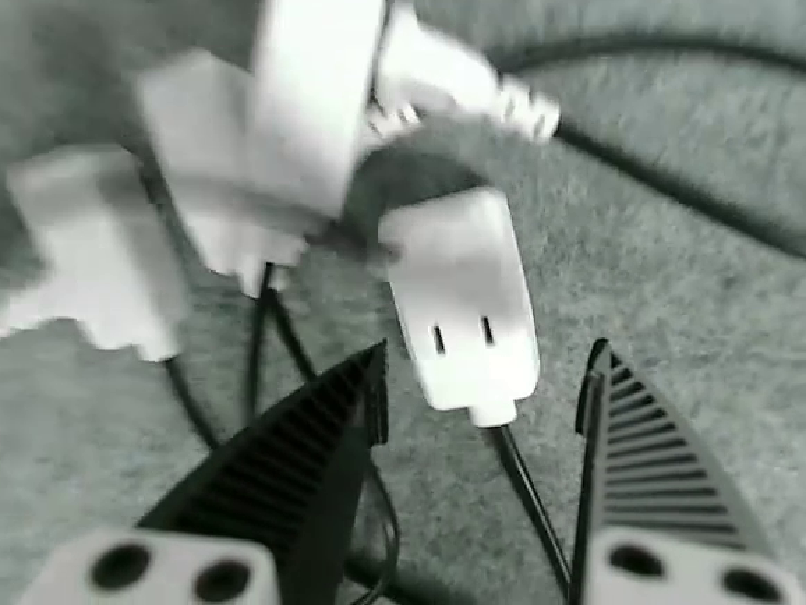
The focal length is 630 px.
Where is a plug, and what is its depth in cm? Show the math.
Position in the image: (456, 278)
Endpoints: (438, 198), (490, 425)
Apparent size = √((490 − 438)² + (425 − 198)²) = 233 px
True size ≈ 5.5 cm
Distance = focal length × true size / apparent size = 630 × 5.5 / 233 = 14.9 cm
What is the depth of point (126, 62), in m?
0.168
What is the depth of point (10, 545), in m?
0.210
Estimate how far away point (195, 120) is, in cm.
13.6
